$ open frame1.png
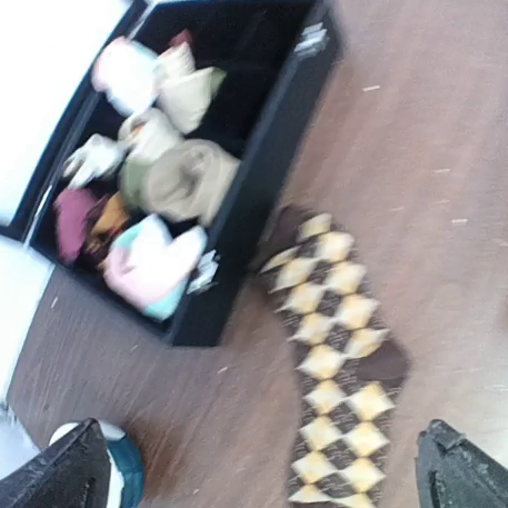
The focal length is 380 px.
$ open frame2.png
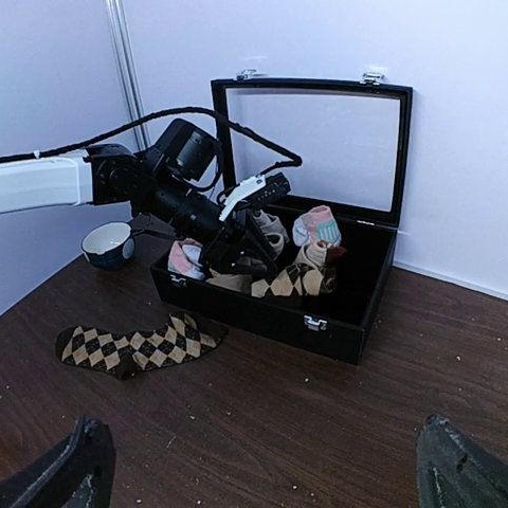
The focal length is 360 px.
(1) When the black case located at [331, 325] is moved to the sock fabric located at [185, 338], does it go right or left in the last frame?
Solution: left
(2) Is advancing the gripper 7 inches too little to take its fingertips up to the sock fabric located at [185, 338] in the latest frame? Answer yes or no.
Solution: yes
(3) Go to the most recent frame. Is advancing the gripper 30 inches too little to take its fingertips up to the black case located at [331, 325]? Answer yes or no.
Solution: no
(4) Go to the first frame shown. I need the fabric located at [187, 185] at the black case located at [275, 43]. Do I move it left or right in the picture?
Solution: right
